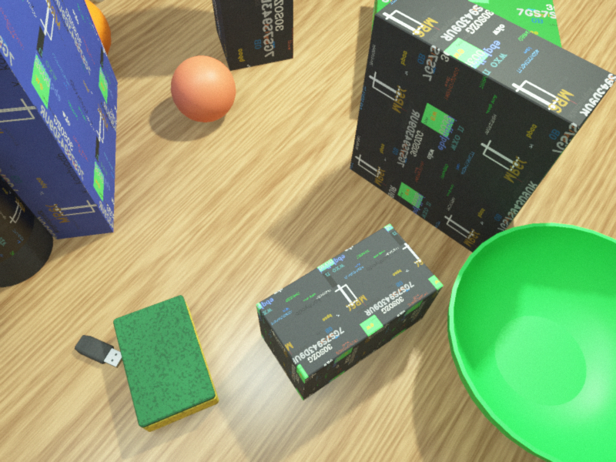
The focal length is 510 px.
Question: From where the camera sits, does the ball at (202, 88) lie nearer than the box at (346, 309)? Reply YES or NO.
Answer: NO

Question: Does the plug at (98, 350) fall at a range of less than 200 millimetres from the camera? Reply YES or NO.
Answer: NO

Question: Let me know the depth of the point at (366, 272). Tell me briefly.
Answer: Seen from the camera, the point at (366, 272) lies at a depth of 385 millimetres.

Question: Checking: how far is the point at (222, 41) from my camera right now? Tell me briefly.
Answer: The point at (222, 41) has a depth from the camera of 581 millimetres.

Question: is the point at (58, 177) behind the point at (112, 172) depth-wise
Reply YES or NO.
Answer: NO

